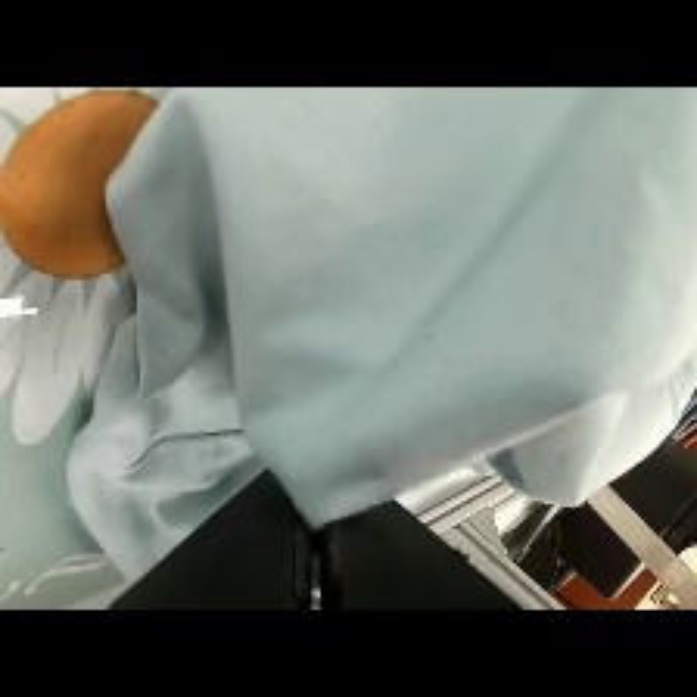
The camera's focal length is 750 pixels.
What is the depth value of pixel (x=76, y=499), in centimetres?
18.7 centimetres
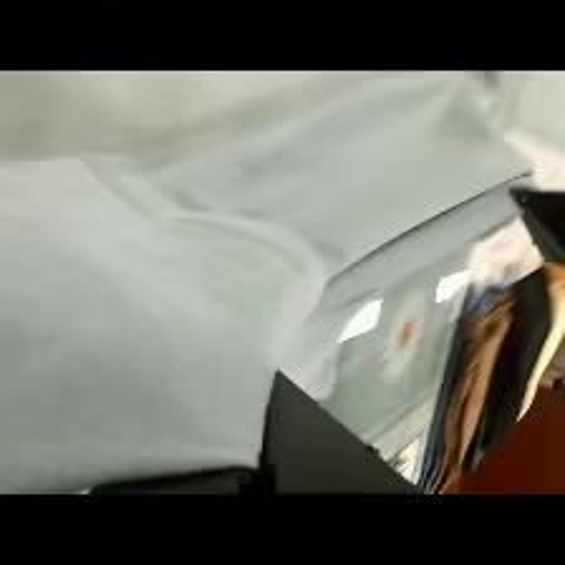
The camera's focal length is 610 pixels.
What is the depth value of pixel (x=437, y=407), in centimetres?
86.7 centimetres
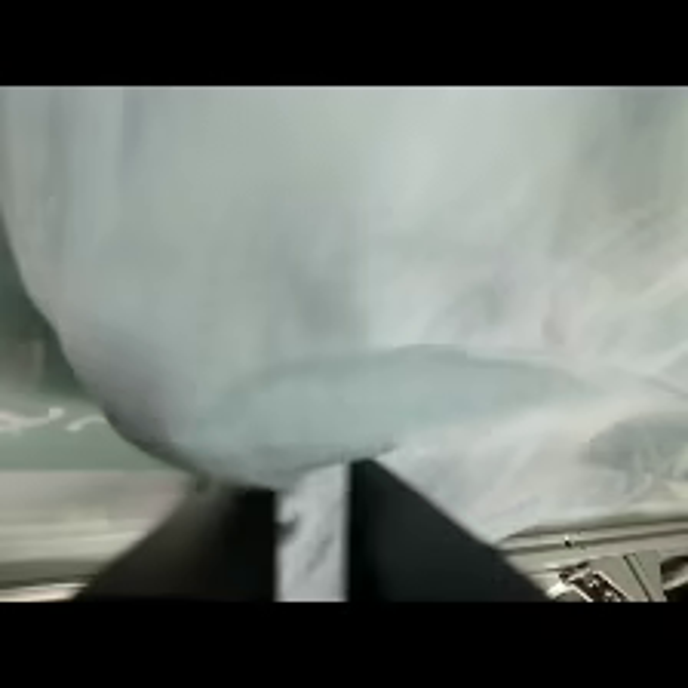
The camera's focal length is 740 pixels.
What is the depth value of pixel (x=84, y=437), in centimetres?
15.5 centimetres
